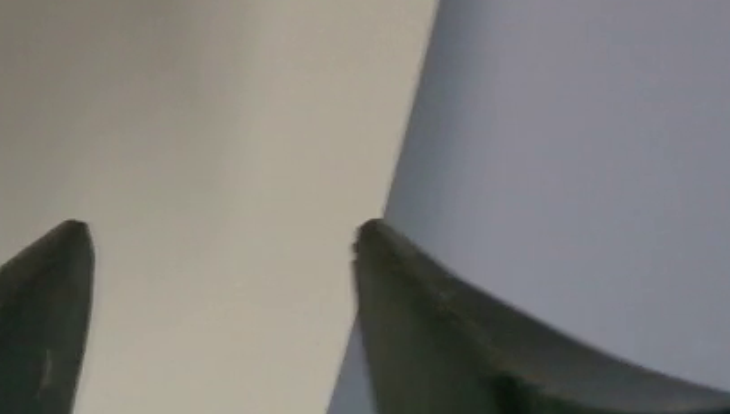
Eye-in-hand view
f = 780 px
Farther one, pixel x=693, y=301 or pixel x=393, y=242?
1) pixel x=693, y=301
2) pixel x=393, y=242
1
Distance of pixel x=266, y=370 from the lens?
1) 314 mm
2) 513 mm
1
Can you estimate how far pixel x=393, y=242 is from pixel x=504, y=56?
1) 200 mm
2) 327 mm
1
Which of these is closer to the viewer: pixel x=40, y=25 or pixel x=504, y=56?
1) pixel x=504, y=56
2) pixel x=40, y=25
2
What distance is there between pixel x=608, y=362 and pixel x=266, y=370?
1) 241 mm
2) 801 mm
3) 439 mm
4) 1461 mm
1
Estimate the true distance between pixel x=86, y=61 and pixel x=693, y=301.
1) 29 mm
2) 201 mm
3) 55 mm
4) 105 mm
2
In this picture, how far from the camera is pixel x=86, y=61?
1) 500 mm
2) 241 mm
2
